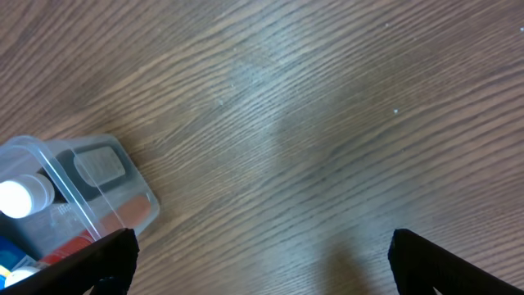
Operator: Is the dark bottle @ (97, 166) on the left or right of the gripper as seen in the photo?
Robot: left
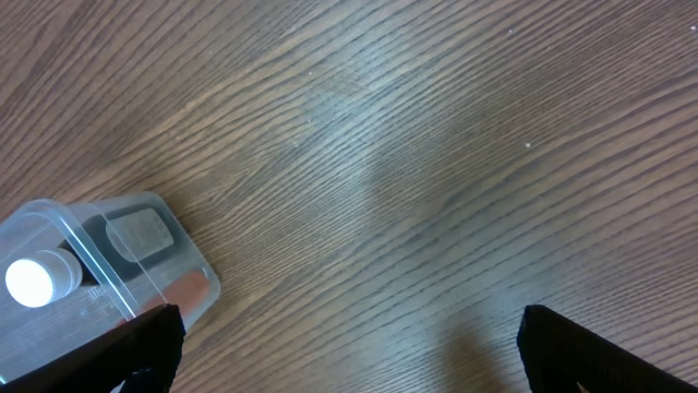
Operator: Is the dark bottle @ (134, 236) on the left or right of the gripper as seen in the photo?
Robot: left
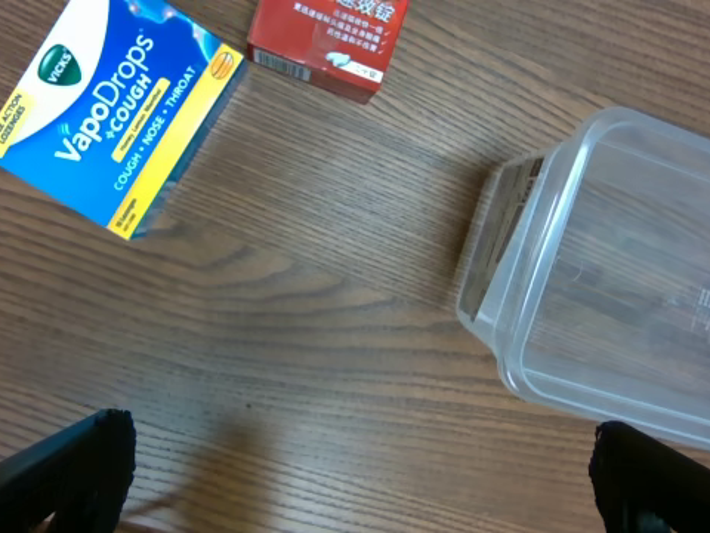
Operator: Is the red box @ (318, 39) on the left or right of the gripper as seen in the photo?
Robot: left
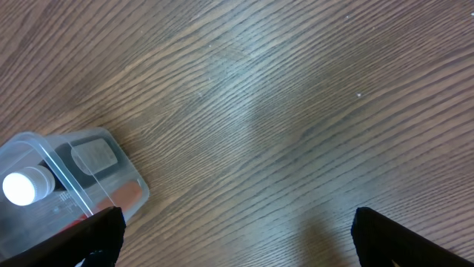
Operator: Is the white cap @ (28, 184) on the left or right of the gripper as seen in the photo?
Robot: left
